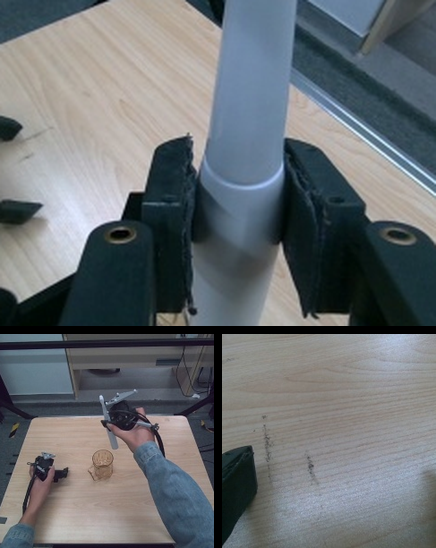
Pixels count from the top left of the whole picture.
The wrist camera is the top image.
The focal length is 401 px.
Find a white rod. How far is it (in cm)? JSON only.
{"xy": [252, 109], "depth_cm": 7.9}
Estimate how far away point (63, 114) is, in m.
0.433
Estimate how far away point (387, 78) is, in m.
1.393
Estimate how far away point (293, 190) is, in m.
0.089
